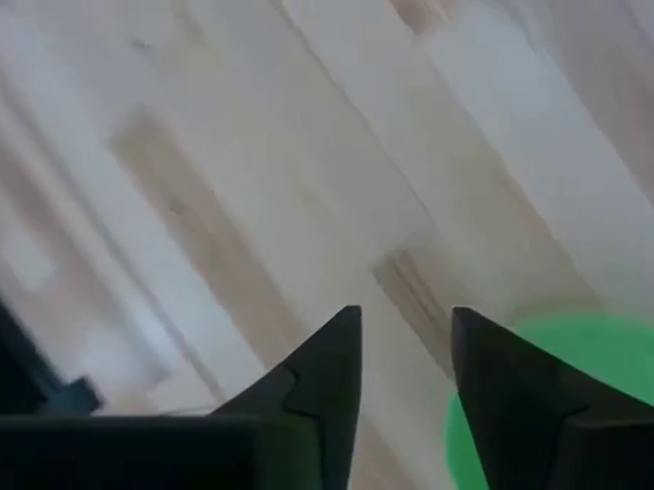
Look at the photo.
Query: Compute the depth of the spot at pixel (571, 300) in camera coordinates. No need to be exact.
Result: Around 210 mm.
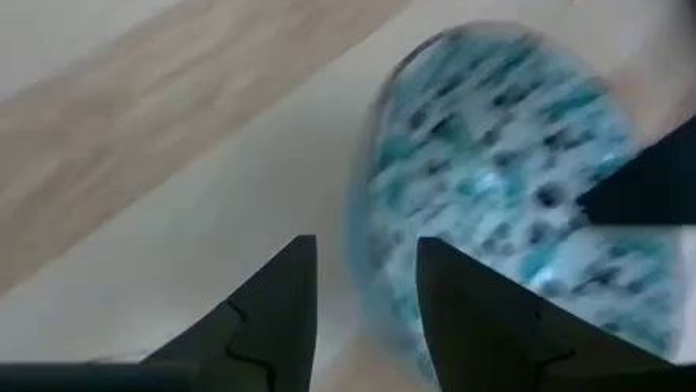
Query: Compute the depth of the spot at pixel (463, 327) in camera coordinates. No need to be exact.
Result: Around 82 mm.
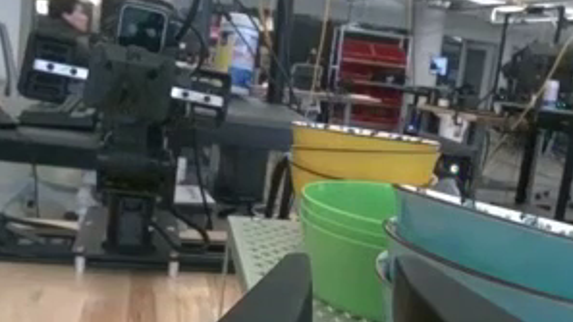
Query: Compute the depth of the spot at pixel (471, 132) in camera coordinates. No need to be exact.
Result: Around 4840 mm.
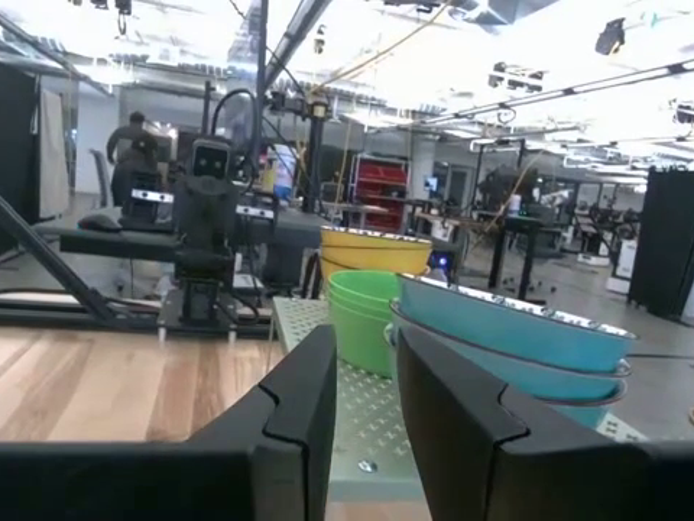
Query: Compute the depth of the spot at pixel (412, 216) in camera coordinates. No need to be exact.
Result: Around 4974 mm.
